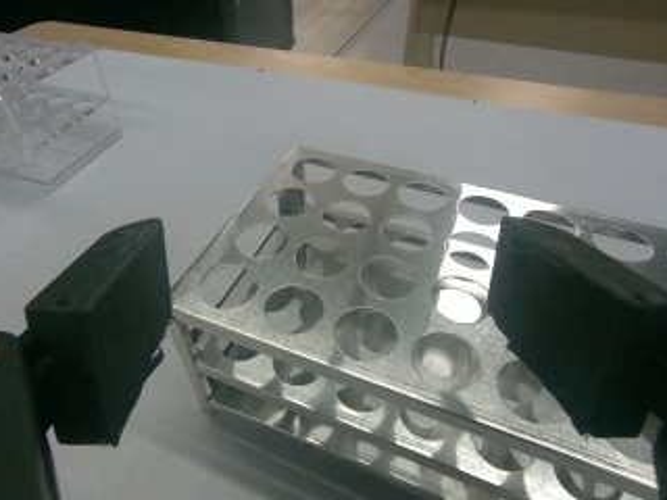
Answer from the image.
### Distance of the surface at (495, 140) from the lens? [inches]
Depth: 13.8 in.

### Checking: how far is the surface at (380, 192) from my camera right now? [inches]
Roughly 7.2 in from the viewpoint.

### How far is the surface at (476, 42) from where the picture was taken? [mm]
I'd estimate 1472 mm.

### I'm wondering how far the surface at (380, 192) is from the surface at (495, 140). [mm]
My estimate is 205 mm.

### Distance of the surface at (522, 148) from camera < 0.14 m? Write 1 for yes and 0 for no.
0

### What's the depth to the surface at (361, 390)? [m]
Estimated at 0.126 m.

